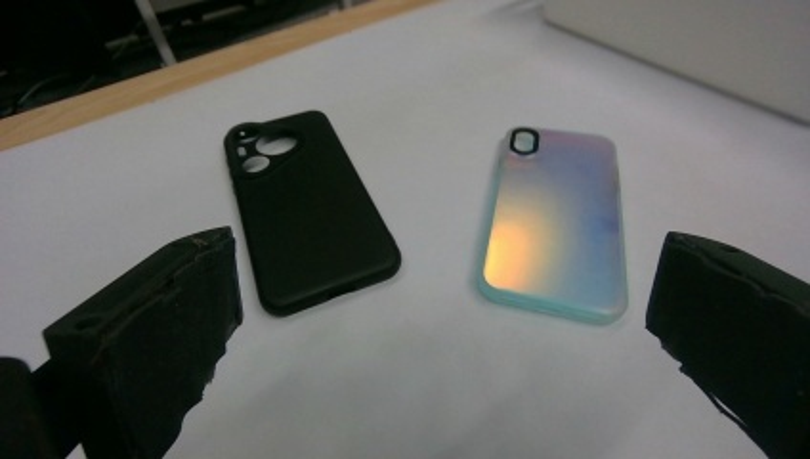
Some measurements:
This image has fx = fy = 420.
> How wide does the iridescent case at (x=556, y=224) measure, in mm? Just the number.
78
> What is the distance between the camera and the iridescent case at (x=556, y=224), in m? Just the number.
0.247
